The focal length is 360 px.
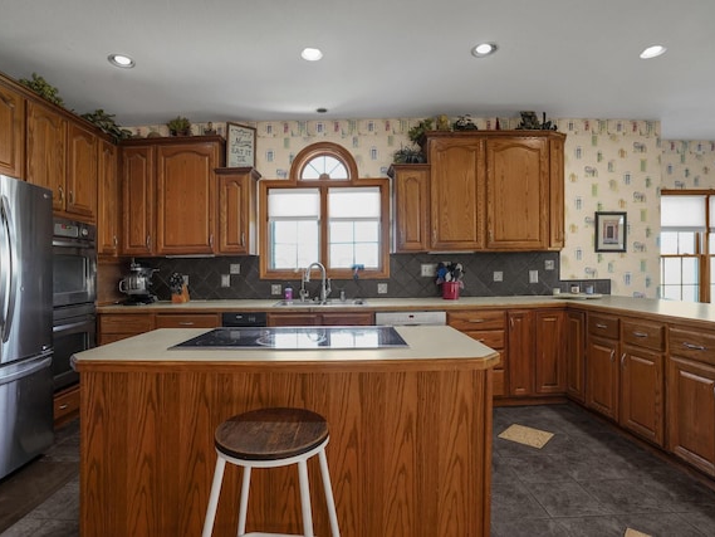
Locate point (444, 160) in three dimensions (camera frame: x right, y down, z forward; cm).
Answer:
(80, -100, 336)

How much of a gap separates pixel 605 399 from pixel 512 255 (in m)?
1.51

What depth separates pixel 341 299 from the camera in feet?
11.5

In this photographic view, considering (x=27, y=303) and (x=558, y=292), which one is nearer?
(x=27, y=303)

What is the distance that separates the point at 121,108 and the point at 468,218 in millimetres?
3345

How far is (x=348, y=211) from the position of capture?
12.3 ft

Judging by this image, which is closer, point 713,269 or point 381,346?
point 381,346

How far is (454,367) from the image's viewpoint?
1307mm

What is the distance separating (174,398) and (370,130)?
10.2 ft

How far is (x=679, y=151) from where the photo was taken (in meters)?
4.37

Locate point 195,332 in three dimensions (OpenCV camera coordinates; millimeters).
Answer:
(-838, 331, 1839)

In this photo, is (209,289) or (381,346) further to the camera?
(209,289)

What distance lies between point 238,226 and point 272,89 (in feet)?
4.03

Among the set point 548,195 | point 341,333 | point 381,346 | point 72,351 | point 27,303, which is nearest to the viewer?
point 381,346

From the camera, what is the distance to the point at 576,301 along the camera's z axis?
3.15m

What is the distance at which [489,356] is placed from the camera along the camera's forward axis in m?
1.33

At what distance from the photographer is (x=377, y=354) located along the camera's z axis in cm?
134

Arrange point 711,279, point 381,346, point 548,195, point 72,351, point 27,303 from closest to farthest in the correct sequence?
point 381,346 → point 27,303 → point 72,351 → point 548,195 → point 711,279

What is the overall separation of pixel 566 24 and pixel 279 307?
2.80 m

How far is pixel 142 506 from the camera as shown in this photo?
1.34 metres

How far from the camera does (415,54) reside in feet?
8.43

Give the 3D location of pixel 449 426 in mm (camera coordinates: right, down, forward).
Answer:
(343, 595, 1367)

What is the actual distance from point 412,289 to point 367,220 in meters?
0.85
